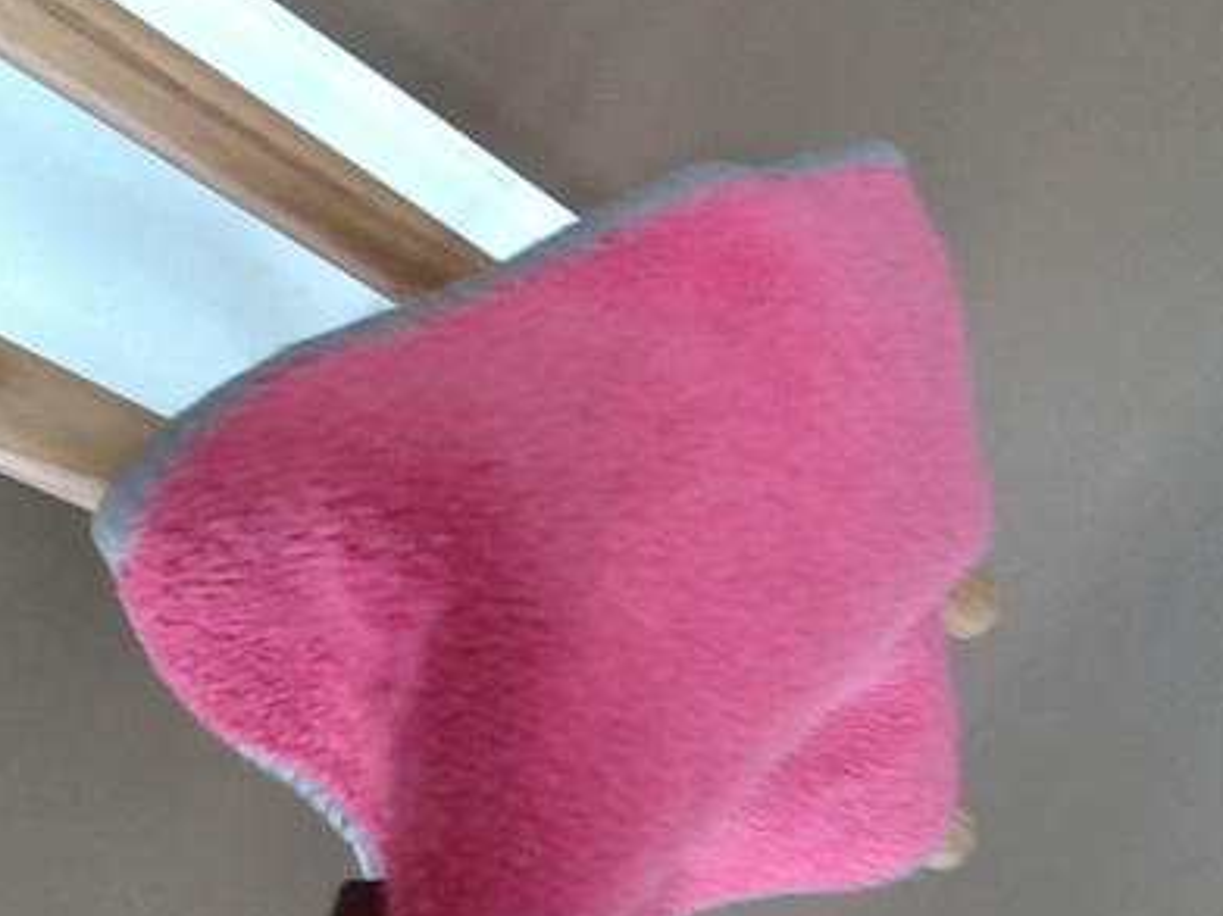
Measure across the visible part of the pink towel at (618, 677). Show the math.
True size ≈ 9.2 cm
Edges: (310, 798), (984, 536)
Apparent size = √((984 - 310)² + (798 - 536)²) = 723 px
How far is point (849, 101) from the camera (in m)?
0.307
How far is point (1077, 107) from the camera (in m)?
0.331
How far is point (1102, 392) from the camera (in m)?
0.374
